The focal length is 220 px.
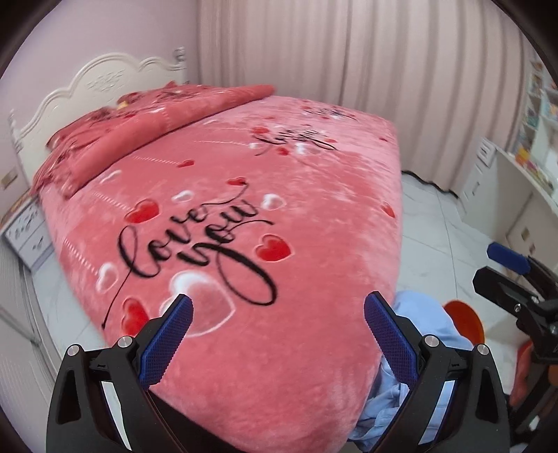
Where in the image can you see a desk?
[515, 194]

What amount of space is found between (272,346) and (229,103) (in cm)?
131.7

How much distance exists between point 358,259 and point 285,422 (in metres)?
0.261

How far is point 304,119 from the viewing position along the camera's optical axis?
945 mm

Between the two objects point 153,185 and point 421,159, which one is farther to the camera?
point 421,159

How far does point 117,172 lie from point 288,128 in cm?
68.6

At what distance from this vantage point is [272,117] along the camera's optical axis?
94.7cm

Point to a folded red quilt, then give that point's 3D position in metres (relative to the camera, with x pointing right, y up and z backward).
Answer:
[146, 128], at (-0.546, 0.466, -0.688)

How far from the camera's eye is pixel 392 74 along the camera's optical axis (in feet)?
3.784

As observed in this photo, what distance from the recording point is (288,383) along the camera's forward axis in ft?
0.648

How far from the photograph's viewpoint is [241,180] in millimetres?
487

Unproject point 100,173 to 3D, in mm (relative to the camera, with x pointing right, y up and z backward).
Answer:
(-662, 250, -573)

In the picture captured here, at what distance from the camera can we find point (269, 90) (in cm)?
140.3

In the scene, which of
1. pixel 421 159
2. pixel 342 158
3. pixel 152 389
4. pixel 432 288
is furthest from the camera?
pixel 421 159

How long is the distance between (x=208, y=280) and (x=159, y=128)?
0.825 m

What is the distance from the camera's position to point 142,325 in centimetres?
23.2

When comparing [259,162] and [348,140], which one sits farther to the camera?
[348,140]

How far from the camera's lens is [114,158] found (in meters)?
0.609

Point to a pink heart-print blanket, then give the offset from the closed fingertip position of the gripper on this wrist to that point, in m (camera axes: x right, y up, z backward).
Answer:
(243, 181), offset (-0.076, 0.169, -0.351)

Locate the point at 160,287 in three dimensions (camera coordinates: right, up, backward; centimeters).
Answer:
(-17.0, -7.0, -27.6)
